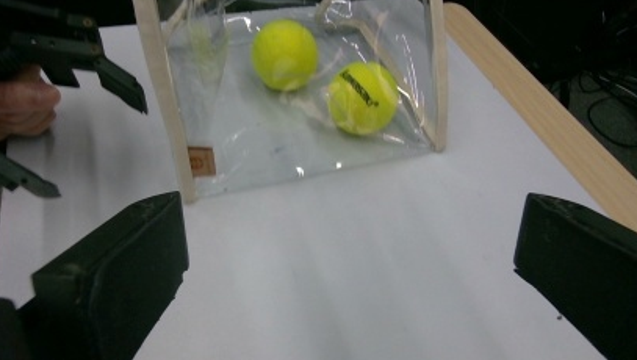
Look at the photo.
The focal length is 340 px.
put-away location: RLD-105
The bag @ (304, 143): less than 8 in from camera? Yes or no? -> no
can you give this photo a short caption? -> tennis balls in a clear bag
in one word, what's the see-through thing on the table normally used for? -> carrying
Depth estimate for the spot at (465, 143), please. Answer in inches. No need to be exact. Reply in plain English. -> From the viewpoint of this photo, the spot at (465, 143) is 14 in away.
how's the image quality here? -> a bit soft and grainy
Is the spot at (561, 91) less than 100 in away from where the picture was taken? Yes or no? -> yes
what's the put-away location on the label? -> RLD-105
